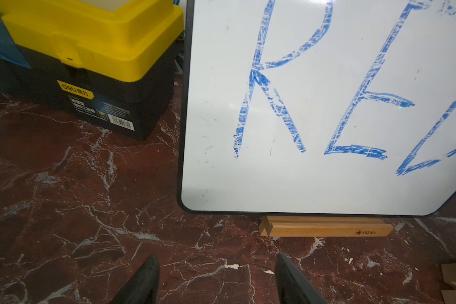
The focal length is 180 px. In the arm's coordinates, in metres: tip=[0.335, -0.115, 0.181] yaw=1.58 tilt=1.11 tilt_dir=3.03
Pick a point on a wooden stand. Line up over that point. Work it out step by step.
Wooden stand: at (276, 225)
Going straight down, the gripper lands at: (185, 282)
Gap right in the image ≈ 0.103 m
Gap up in the image ≈ 0.054 m
Image right, in the arm's axes = (cos(yaw), sin(yaw)) = (cos(1.58), sin(1.58)) = (-0.009, 1.000)
Image up, in the arm's axes = (-sin(yaw), cos(yaw)) = (-1.000, -0.009)
Move = gap right * image right + gap up * image up = 0.103 * (-0.009, 1.000) + 0.054 * (-1.000, -0.009) = (-0.055, 0.103) m
New position = tip + move = (0.335, -0.115) + (-0.055, 0.103) = (0.280, -0.012) m
Distance to move = sqrt((-0.055)^2 + 0.103^2) = 0.117 m
Lined up before the move (within 0.02 m)? 0.117 >= 0.02, so no
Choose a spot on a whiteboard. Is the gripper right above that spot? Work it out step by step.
Whiteboard: at (327, 111)
Going straight down, the gripper lands at: (185, 282)
Gap right in the image ≈ 0.112 m
Gap up in the image ≈ 0.128 m
Image right, in the arm's axes = (cos(yaw), sin(yaw)) = (cos(1.58), sin(1.58)) = (-0.009, 1.000)
Image up, in the arm's axes = (-sin(yaw), cos(yaw)) = (-1.000, -0.009)
Move = gap right * image right + gap up * image up = 0.112 * (-0.009, 1.000) + 0.128 * (-1.000, -0.009) = (-0.129, 0.111) m
New position = tip + move = (0.335, -0.115) + (-0.129, 0.111) = (0.206, -0.004) m
Distance to move = sqrt((-0.129)^2 + 0.111^2) = 0.170 m
Lined up (within 0.02 m)? 0.170 >= 0.02, so no
